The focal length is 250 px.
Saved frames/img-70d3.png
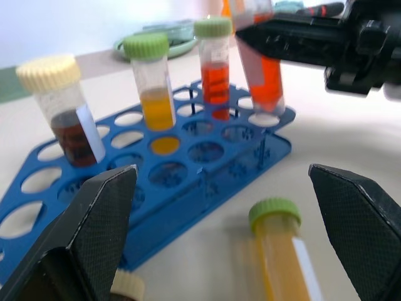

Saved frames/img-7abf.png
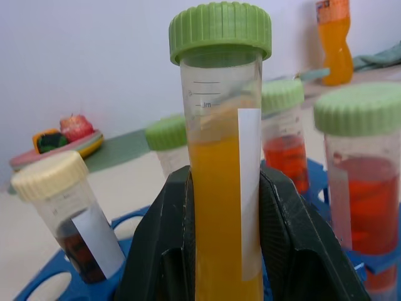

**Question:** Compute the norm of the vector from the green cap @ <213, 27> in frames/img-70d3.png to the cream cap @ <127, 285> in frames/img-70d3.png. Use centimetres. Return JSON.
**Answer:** {"answer_cm": 19.8}

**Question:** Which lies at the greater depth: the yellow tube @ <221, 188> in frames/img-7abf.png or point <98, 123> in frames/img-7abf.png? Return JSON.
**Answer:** {"answer": "point <98, 123> in frames/img-7abf.png"}

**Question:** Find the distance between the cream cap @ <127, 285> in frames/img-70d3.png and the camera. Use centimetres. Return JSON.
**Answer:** {"answer_cm": 12.9}

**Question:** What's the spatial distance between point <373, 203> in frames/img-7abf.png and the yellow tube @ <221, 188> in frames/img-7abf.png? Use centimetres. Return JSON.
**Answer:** {"answer_cm": 7.5}

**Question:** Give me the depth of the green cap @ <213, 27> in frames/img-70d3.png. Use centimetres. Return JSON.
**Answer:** {"answer_cm": 20.8}

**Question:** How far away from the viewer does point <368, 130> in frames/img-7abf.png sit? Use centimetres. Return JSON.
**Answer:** {"answer_cm": 9.1}

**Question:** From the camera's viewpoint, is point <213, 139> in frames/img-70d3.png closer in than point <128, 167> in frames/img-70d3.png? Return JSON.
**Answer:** {"answer": false}

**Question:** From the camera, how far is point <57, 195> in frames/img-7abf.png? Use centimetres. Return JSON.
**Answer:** {"answer_cm": 12.6}

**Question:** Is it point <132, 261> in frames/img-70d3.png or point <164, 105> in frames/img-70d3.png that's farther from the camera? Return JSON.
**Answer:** {"answer": "point <164, 105> in frames/img-70d3.png"}

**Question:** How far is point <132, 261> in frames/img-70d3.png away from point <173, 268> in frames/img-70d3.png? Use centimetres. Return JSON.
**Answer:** {"answer_cm": 2.8}

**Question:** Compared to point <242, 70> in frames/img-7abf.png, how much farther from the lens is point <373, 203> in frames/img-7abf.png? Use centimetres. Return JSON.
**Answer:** {"answer_cm": 3.3}

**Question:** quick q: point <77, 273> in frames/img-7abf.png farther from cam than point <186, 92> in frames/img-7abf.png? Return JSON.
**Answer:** {"answer": true}

